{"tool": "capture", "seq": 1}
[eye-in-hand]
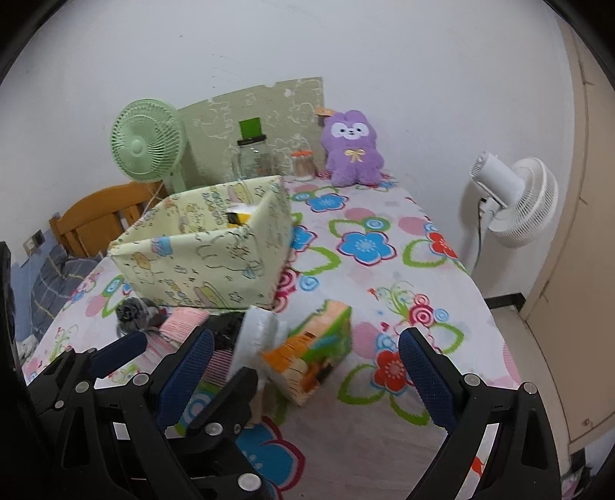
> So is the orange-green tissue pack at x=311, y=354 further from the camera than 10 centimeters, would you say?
yes
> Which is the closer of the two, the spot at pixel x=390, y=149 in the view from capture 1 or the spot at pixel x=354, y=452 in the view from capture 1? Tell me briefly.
The spot at pixel x=354, y=452 in the view from capture 1, it seems.
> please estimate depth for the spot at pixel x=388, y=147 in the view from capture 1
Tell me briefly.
The camera is 59.2 centimeters from the spot at pixel x=388, y=147 in the view from capture 1.
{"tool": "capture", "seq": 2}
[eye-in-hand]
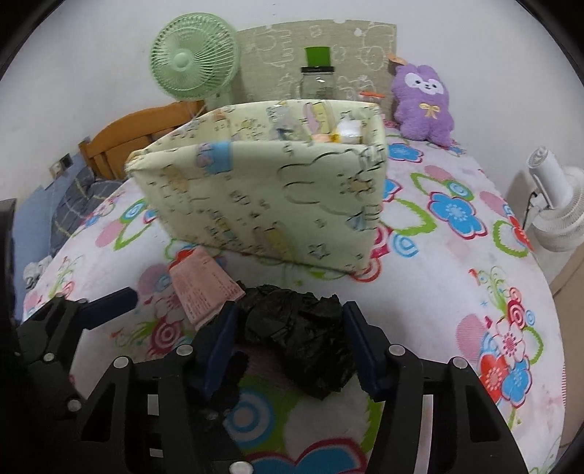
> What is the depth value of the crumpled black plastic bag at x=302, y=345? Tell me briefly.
The depth is 10.6 centimeters.
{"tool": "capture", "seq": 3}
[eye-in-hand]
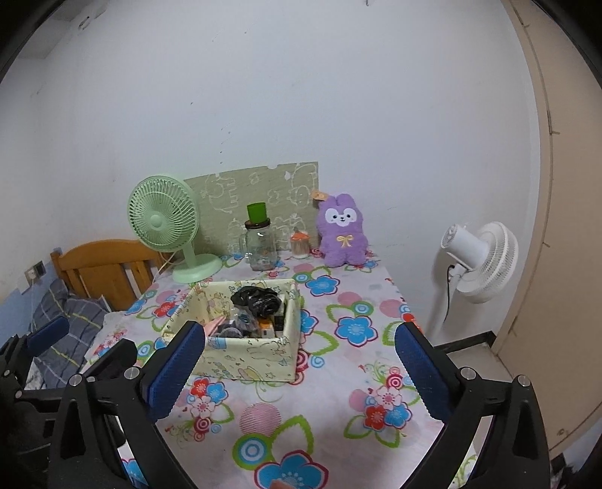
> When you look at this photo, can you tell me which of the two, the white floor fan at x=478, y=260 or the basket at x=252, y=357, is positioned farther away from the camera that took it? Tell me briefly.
The white floor fan.
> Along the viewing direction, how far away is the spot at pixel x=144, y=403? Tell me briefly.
About 5.4 centimeters.
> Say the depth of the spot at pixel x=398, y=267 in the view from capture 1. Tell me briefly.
Somewhere near 27.5 centimeters.
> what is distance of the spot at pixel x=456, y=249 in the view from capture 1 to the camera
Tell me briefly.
Somewhere near 77.2 centimeters.
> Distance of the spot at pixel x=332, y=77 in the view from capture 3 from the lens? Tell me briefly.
Approximately 54.7 centimeters.
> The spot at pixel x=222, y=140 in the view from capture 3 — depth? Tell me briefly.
Maybe 63.8 centimeters.
